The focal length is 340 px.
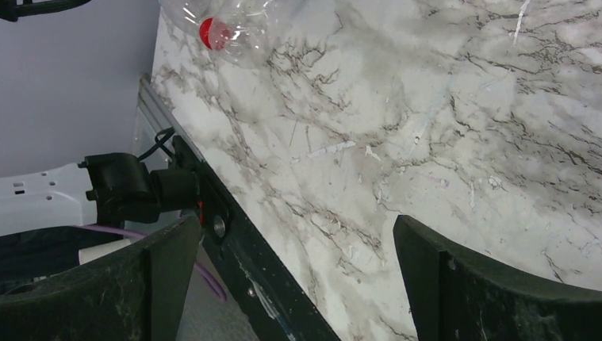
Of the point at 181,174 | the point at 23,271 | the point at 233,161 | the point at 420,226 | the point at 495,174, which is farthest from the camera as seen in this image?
the point at 23,271

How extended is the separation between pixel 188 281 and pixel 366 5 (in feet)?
0.80

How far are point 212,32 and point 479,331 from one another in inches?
15.22

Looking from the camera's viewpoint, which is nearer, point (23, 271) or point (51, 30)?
point (51, 30)

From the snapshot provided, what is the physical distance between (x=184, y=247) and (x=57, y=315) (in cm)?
6.6

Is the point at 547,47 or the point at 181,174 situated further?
the point at 181,174

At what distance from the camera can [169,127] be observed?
55.7cm

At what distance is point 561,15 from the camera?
0.18 meters

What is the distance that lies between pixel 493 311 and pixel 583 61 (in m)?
0.17

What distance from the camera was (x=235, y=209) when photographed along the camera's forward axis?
18.20 inches

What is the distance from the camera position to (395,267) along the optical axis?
0.28 m

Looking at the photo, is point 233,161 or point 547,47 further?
point 233,161

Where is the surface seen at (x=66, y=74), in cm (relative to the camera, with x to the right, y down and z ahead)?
(-40.6, -16.5, 60.3)

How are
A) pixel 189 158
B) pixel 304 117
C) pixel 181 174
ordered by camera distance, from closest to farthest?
pixel 304 117, pixel 181 174, pixel 189 158

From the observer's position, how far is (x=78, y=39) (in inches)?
22.88

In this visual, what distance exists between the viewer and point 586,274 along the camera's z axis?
18.2 centimetres

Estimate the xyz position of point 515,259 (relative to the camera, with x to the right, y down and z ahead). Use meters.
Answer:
(0.134, 0.056, 0.208)

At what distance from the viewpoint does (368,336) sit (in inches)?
12.01

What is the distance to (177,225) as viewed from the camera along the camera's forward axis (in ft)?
0.42

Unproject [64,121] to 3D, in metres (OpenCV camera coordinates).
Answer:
(-0.439, -0.090, 0.647)

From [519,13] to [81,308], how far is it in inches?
9.62

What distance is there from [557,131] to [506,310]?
167 mm

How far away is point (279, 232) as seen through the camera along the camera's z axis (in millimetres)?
391
